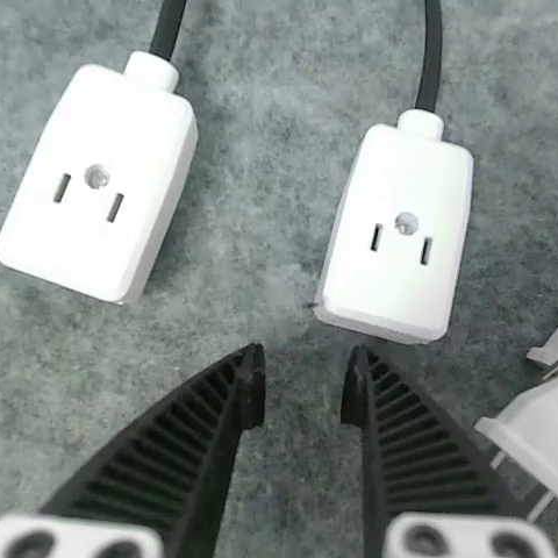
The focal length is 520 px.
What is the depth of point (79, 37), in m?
0.142
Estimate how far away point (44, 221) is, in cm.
11.7
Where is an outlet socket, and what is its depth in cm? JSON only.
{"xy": [398, 233], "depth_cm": 12.4}
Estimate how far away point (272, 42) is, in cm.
14.9
